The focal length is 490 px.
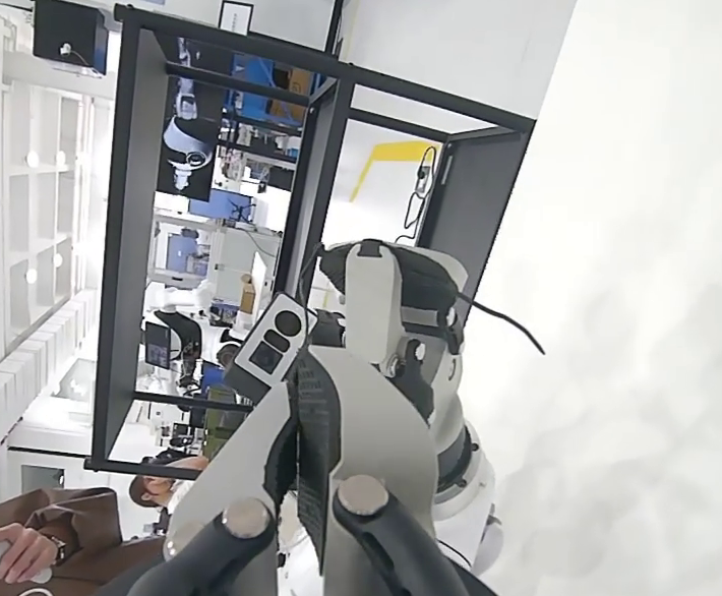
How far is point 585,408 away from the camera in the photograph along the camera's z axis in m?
0.39

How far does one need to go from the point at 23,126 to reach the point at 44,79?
0.69m

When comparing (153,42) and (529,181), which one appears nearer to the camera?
(529,181)

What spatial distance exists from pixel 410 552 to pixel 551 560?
0.39 m

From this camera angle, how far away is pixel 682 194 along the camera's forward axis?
1.126 ft

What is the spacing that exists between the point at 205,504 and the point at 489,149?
38.07 inches

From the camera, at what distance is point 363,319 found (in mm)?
202

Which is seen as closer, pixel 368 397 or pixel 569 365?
pixel 368 397

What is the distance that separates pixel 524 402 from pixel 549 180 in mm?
207

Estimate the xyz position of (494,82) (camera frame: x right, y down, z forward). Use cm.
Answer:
(45.3, -72.9, 179.2)

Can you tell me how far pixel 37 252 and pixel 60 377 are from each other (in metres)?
1.33

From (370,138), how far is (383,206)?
552 mm

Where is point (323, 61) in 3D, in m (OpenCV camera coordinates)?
(-0.060, -0.357, 0.780)

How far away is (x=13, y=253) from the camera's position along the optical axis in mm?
4620

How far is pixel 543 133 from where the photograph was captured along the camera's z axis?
501mm

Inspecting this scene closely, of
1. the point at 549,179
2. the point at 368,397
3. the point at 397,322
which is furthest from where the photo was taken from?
the point at 549,179

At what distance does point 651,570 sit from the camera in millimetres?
304

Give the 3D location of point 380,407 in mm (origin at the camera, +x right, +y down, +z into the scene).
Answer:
(4, 22, 97)

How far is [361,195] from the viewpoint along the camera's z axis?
2.82 metres

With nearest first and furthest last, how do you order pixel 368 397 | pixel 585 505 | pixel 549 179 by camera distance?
pixel 368 397, pixel 585 505, pixel 549 179

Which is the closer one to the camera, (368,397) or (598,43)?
(368,397)

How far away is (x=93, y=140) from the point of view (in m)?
5.00

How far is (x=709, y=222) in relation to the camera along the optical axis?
0.32 m
